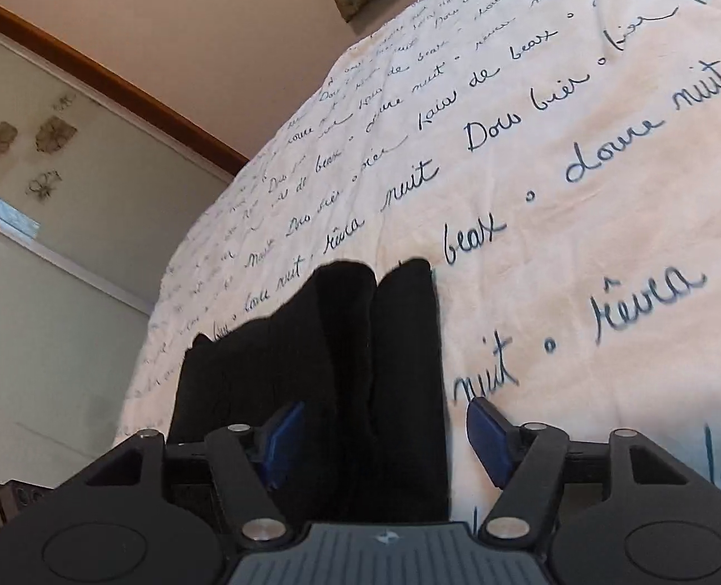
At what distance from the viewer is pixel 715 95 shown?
0.345 ft

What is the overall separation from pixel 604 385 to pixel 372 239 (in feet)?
0.574

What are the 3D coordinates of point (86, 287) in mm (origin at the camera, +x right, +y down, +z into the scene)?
(-818, -26, 1038)

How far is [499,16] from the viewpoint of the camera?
272mm

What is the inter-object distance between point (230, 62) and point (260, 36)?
15.7 cm

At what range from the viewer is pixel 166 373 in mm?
520

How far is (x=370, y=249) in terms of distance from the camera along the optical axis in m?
0.256

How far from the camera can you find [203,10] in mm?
1150

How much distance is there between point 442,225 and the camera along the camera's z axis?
0.694 feet

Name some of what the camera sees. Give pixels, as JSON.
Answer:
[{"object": "mirrored wardrobe door", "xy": [31, 250]}]

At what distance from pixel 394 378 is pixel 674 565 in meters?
0.138

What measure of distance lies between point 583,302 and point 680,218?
48 mm

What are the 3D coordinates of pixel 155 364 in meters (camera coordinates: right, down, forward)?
(-0.327, 0.109, 0.593)

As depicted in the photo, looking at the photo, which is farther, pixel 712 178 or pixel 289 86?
pixel 289 86

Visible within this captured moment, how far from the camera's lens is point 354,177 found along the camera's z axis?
327 millimetres

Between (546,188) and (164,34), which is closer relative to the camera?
(546,188)

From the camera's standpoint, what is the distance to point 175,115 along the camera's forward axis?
1505 millimetres
